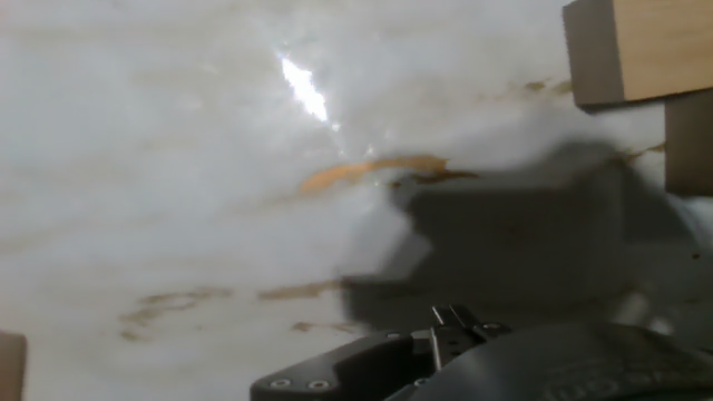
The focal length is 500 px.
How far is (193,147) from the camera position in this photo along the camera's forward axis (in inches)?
11.99

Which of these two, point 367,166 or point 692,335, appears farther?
point 692,335

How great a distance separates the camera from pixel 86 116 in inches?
11.81

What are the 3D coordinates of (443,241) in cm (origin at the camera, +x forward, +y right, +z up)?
(31.7, 5.1, -2.4)

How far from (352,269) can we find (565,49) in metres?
0.19

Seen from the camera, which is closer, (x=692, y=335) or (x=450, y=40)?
(x=450, y=40)

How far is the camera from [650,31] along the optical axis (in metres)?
0.25

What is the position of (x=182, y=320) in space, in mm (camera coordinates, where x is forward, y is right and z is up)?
(317, -114, -74)

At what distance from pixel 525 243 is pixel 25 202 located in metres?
0.31

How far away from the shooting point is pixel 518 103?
30.8 cm

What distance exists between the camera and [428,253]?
1.043ft

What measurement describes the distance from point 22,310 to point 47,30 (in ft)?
0.56

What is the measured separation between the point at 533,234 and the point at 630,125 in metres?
0.09

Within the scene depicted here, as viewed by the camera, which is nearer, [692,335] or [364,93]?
[364,93]

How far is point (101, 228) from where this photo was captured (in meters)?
0.31

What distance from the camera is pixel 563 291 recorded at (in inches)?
12.77

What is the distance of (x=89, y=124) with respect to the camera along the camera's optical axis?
0.986 ft

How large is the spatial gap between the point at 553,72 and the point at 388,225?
0.14m

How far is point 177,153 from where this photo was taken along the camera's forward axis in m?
0.30

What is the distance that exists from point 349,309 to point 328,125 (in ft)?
0.38

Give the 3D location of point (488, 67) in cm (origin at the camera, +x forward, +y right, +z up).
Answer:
(30.4, 7.5, 8.2)
